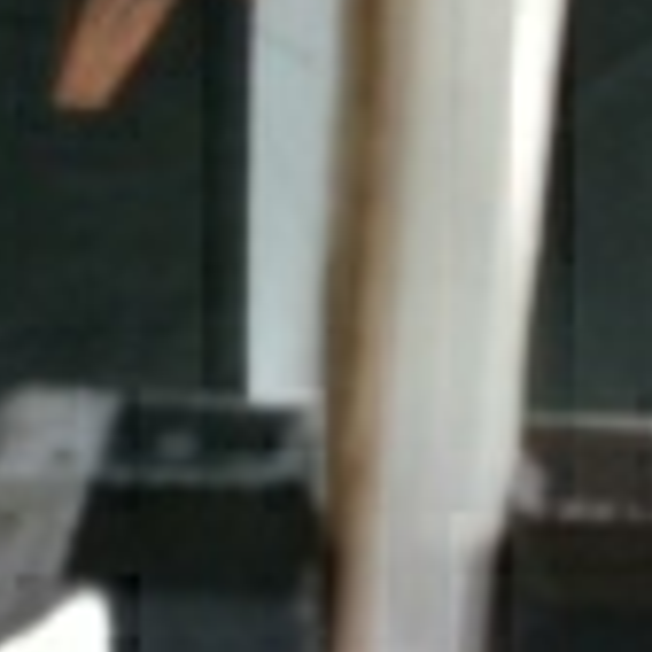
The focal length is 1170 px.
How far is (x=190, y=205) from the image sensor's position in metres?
0.573

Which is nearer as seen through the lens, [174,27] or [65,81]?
[65,81]

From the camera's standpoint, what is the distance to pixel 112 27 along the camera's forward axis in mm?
187

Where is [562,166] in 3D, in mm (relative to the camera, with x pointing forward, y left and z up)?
(546, -110, 74)

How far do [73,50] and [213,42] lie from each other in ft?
1.152

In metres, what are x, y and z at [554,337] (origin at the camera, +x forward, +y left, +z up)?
(0.577, -0.113, -0.006)

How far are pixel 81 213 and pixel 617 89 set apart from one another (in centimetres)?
25.8

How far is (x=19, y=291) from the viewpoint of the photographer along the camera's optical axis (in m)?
0.583

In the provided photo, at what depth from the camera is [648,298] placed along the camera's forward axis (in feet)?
1.856

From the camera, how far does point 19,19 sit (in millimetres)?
550

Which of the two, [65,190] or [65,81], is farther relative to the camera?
[65,190]

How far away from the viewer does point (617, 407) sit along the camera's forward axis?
583mm

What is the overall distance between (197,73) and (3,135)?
0.320ft

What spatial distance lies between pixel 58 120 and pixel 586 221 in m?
0.255

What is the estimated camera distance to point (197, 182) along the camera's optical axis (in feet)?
1.870

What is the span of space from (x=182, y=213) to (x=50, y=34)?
0.102 metres

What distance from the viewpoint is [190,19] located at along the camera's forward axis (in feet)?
1.808

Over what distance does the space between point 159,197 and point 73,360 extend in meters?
0.094

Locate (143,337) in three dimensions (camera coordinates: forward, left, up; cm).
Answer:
(58.9, 9.1, -0.6)

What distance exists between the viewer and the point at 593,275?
0.564 metres
